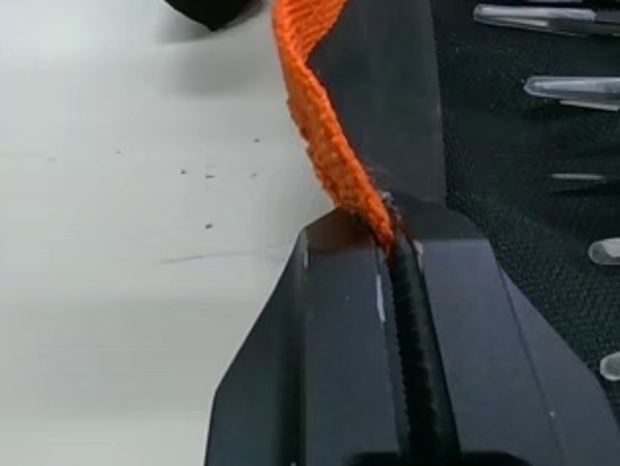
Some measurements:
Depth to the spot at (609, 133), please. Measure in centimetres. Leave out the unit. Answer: 13.5
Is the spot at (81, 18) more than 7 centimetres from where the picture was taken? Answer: yes
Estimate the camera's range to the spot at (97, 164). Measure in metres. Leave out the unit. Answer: 0.135
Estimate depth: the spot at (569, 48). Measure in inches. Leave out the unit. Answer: 5.9
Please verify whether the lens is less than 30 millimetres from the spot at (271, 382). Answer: no
